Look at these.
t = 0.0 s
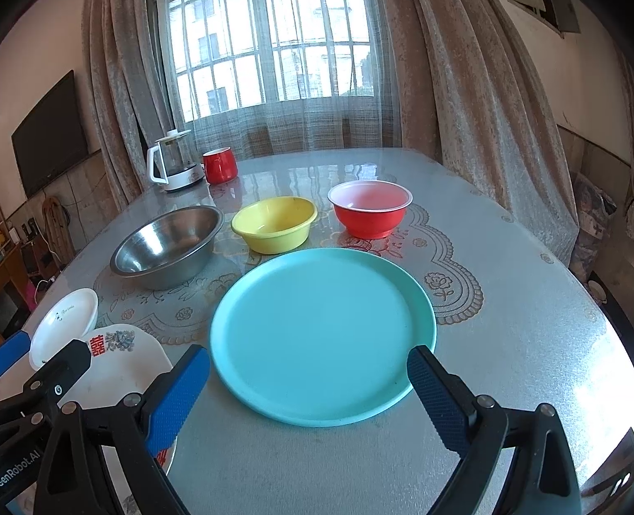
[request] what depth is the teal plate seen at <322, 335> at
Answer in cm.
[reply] 21.4
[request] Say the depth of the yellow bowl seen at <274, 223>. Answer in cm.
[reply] 38.2
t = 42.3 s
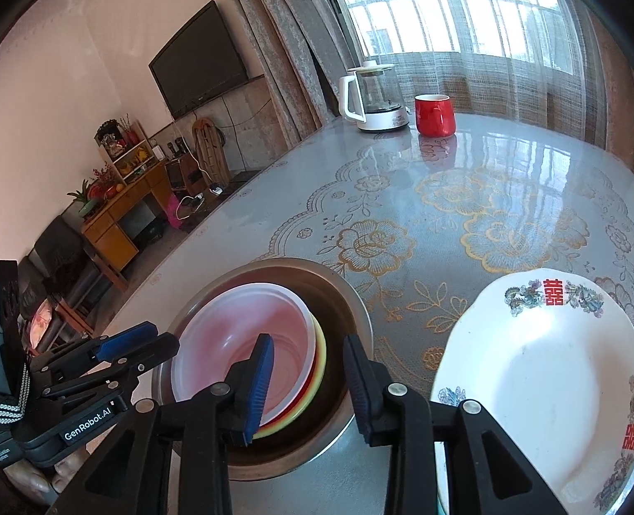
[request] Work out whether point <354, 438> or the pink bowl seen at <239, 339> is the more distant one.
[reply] pink bowl seen at <239, 339>
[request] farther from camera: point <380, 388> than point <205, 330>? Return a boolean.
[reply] False
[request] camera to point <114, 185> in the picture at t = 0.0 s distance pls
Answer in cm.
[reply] 100.8
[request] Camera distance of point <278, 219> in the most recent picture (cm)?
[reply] 37.5
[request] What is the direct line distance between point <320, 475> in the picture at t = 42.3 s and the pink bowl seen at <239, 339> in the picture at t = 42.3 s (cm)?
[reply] 13.2
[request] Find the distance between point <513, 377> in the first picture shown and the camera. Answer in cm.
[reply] 15.2
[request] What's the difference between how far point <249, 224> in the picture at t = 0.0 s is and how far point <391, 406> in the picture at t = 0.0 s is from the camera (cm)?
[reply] 20.1
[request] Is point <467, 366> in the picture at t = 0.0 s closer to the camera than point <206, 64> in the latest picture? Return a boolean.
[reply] True
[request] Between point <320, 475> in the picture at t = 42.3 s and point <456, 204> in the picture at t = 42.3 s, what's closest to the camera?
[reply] point <320, 475> in the picture at t = 42.3 s
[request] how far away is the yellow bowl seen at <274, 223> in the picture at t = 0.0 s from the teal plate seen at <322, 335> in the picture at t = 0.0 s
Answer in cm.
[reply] 21.7
